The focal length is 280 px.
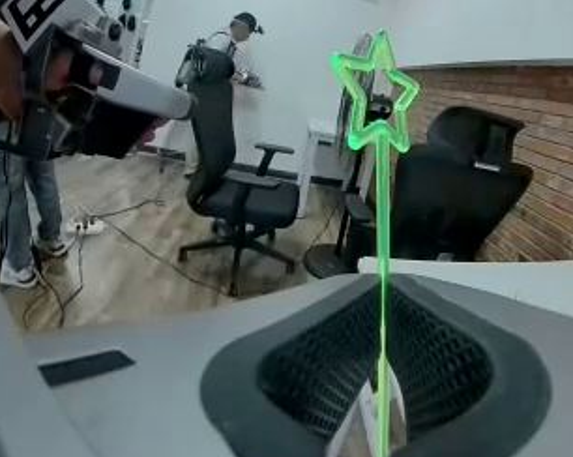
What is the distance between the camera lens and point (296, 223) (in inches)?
91.40

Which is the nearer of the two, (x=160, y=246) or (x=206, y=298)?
(x=206, y=298)

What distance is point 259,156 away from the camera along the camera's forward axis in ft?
9.734

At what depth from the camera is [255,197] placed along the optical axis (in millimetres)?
1545

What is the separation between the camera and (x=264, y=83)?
2648mm

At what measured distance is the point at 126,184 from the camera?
8.018 feet

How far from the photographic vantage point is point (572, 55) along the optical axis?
49.6 cm

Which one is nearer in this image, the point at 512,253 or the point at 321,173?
the point at 512,253

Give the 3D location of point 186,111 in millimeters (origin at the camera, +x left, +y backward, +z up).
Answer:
(92, -241, 96)

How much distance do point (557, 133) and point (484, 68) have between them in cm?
68.0

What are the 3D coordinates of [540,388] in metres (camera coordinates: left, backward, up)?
(-0.045, -0.041, -0.036)

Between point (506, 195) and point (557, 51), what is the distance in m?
0.589

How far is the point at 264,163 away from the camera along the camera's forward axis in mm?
1821

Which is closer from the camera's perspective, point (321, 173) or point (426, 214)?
point (426, 214)

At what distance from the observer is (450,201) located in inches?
32.95

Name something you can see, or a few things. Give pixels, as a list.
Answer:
- green star stick (379,100)

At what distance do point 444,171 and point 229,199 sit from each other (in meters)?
1.033

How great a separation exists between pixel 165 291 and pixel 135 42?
253.6 cm
